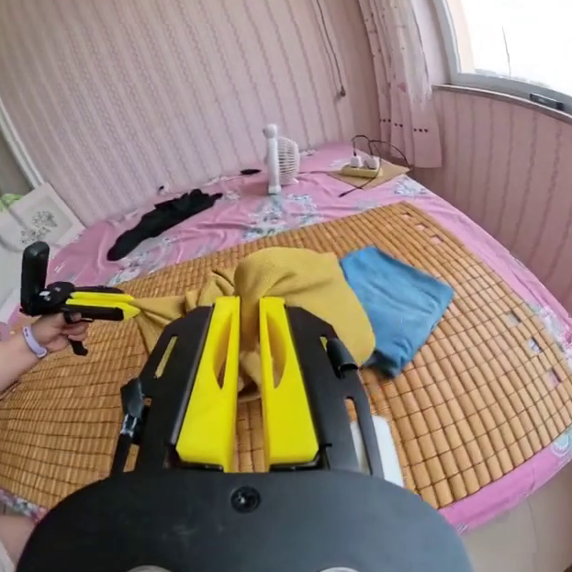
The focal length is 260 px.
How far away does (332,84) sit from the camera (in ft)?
4.966

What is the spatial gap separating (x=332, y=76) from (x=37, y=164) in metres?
2.430

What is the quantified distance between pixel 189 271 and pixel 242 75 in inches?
58.04

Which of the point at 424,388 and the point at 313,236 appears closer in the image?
the point at 424,388

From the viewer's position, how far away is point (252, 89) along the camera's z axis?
147.2 centimetres

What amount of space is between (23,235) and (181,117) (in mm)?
1422

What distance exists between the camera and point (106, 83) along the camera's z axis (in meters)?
1.191

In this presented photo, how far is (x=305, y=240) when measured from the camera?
0.882 metres

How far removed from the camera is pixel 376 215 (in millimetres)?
910

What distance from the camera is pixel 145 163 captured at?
1645 millimetres

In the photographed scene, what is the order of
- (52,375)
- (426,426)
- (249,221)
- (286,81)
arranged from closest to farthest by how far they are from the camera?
(426,426) → (52,375) → (249,221) → (286,81)

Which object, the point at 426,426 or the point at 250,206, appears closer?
the point at 426,426

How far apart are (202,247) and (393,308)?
0.764 meters

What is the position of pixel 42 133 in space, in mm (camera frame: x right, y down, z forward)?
(-1848, -1258, 1208)

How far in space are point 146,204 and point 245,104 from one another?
1.041m

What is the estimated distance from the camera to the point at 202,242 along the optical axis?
40.83 inches

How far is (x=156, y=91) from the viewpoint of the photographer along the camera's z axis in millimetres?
1341

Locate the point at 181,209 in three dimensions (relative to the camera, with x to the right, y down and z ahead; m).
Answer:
(-0.567, -0.427, 1.300)

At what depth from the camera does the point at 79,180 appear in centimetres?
155.1

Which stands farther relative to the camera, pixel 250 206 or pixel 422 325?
pixel 250 206

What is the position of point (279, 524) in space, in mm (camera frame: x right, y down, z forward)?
(1, 47, 38)

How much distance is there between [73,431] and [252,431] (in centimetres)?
50.3

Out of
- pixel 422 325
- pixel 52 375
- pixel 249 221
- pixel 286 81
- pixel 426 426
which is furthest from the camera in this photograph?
pixel 286 81
